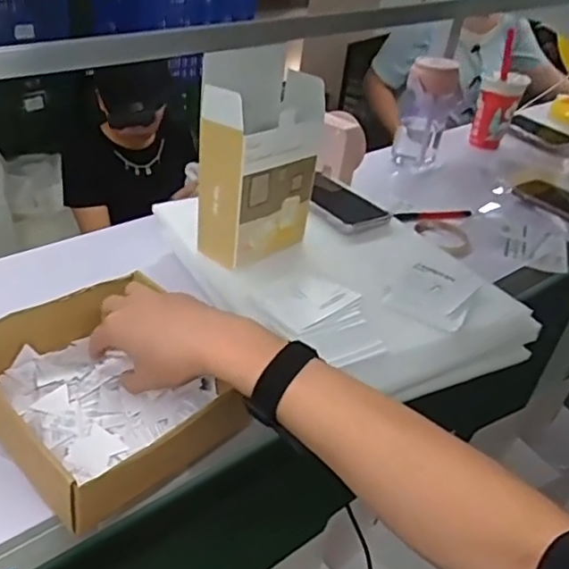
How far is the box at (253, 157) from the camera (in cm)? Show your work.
Endpoints: (260, 46), (256, 262)
Real size: about 24.2 cm
Apparent size = sqrt((260 - 256)^2 + (262 - 46)^2) = 216 px
Focal length: about 610 px
Distance = focal length * real size / apparent size = 610 * 24.2 / 216 = 68.3 cm
